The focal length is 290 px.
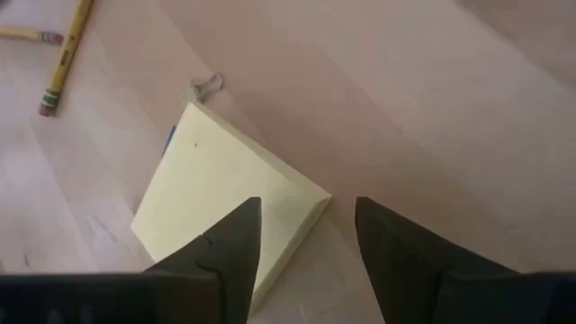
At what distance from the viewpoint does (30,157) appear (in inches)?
8.78

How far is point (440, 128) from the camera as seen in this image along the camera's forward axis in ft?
0.357

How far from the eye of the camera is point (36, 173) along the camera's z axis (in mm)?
218

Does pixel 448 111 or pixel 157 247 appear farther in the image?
pixel 157 247

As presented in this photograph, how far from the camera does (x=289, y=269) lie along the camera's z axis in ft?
0.428

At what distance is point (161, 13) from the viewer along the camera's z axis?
0.173 metres

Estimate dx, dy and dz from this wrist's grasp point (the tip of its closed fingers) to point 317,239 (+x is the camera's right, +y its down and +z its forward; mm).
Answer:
(3, 15, 17)

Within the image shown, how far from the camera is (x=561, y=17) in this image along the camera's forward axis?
96mm

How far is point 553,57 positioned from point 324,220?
0.320 feet

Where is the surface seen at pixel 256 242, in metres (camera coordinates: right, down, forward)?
(-0.009, 0.024, 0.087)

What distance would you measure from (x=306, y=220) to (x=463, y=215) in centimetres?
5.6

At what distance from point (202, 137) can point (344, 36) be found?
0.251 ft

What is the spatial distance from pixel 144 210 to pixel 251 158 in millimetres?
68

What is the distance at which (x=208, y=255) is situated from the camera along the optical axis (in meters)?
0.063

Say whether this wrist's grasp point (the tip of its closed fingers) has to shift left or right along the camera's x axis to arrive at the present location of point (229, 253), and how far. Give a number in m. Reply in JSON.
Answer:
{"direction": "left", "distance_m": 0.023}

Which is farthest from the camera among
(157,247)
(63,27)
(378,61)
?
(63,27)

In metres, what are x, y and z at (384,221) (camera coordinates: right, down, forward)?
(0.029, 0.017, 0.085)

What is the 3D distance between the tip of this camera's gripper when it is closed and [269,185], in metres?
0.021

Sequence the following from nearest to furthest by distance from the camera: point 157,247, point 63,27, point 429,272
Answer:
point 429,272, point 157,247, point 63,27

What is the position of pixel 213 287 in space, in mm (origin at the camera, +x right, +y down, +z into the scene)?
(-13, 23, 53)

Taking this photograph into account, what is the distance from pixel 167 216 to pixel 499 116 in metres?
0.142

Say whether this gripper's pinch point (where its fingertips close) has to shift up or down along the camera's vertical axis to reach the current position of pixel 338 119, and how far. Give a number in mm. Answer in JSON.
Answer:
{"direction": "up", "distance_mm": 36}

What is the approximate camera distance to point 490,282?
4.8 centimetres

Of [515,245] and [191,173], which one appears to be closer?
[515,245]

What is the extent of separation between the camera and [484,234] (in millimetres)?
101

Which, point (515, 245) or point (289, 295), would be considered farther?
point (289, 295)

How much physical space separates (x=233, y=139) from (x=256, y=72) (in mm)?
39
